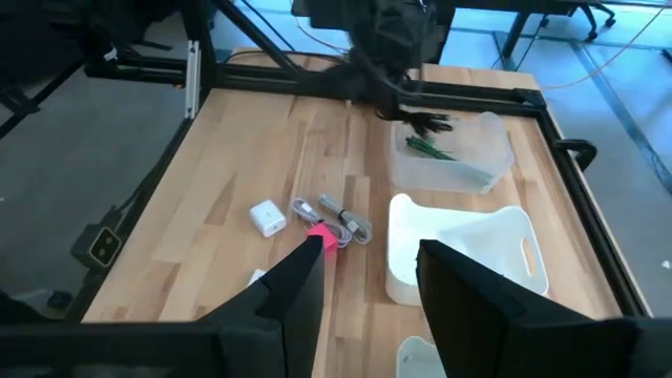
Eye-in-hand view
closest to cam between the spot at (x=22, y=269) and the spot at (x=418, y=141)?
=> The spot at (x=418, y=141), by the look of it.
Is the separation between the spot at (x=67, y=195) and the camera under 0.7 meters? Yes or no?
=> no
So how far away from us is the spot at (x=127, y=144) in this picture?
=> Somewhere near 1.81 meters.
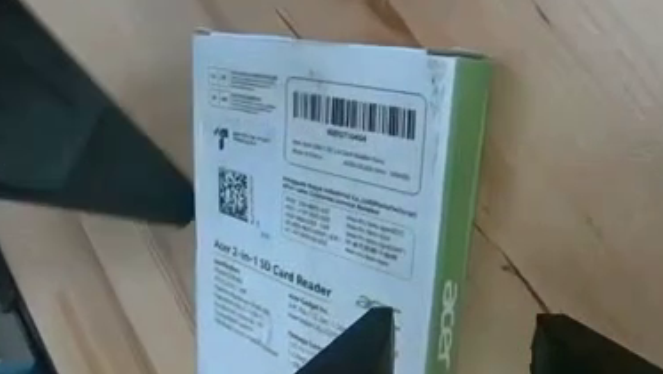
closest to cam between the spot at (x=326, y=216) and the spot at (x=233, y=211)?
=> The spot at (x=326, y=216), by the look of it.
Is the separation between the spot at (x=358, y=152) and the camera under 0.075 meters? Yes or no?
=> no
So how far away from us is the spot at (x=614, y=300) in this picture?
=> Somewhere near 0.10 meters.
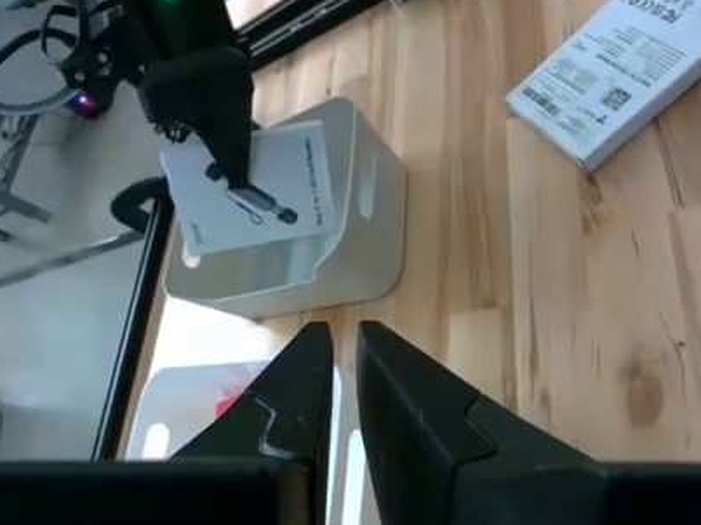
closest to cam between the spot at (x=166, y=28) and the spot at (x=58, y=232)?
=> The spot at (x=166, y=28), by the look of it.
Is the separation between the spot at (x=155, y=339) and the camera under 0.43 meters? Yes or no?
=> no
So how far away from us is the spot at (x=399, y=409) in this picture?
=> Somewhere near 0.08 meters.
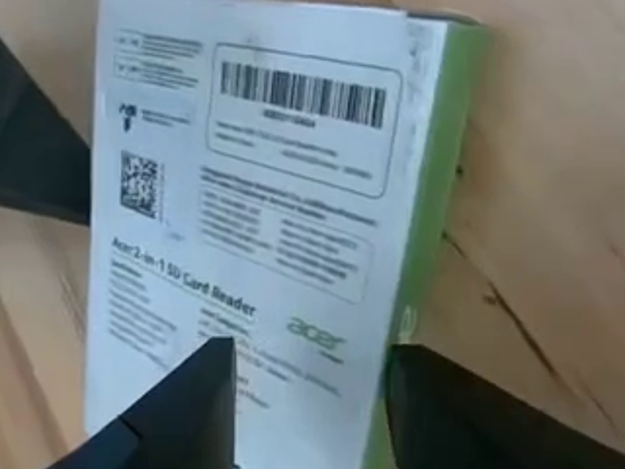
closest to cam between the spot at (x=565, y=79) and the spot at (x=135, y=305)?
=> The spot at (x=565, y=79), by the look of it.
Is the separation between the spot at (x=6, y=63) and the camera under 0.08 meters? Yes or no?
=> no
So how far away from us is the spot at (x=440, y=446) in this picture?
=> Somewhere near 0.08 meters.
